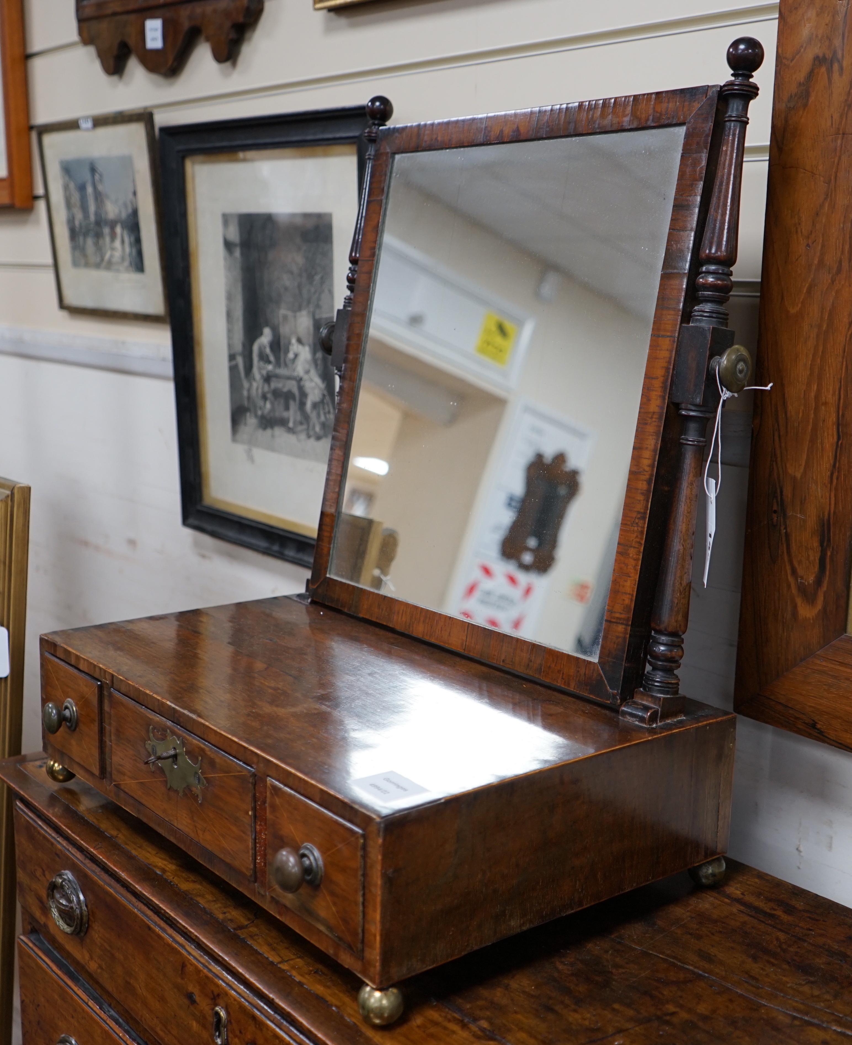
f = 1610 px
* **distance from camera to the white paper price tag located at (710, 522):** 113.0 centimeters
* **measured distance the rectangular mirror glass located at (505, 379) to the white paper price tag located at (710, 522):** 19.1 centimeters
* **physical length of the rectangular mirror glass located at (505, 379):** 36.0 centimeters
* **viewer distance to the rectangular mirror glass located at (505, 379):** 120.2 centimeters
